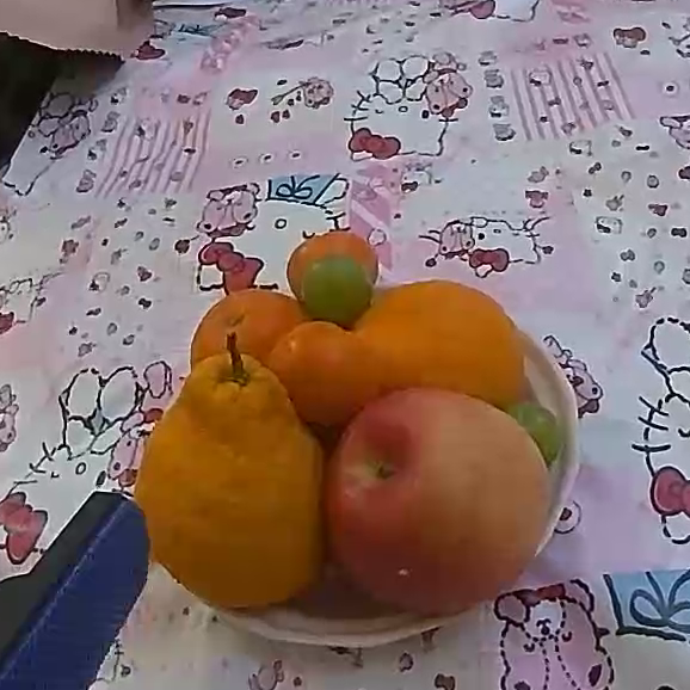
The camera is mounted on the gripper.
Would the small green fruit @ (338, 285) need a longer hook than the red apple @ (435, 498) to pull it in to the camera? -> yes
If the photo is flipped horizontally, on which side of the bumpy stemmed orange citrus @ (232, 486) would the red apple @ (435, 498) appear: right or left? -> left
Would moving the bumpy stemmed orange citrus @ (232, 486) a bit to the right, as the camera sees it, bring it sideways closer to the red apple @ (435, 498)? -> yes
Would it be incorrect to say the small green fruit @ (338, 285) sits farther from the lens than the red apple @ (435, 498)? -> no
